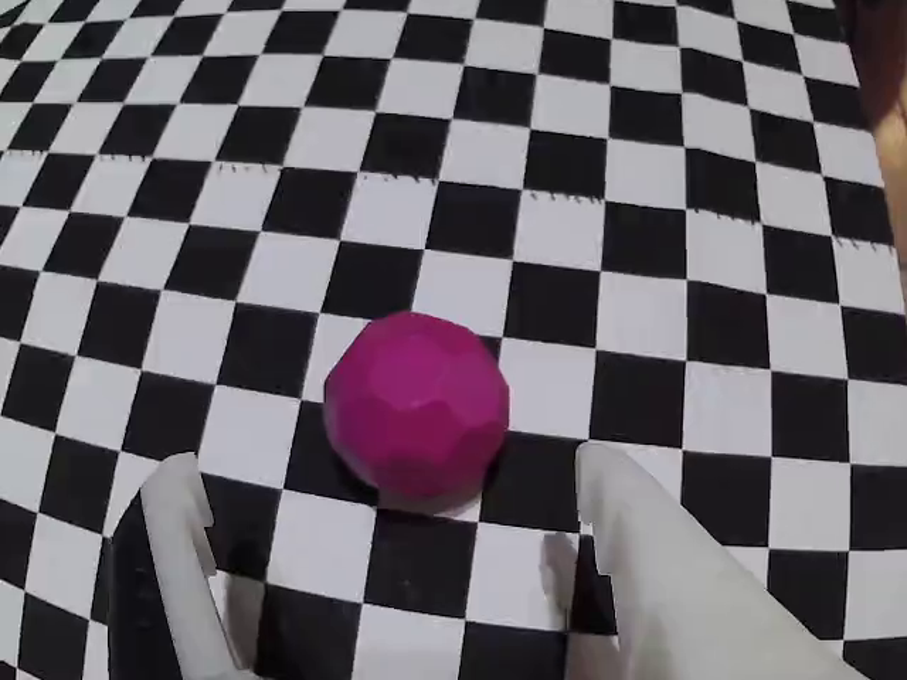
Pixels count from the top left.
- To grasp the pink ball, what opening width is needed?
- 33 mm.
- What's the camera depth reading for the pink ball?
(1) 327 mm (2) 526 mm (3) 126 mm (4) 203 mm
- 3
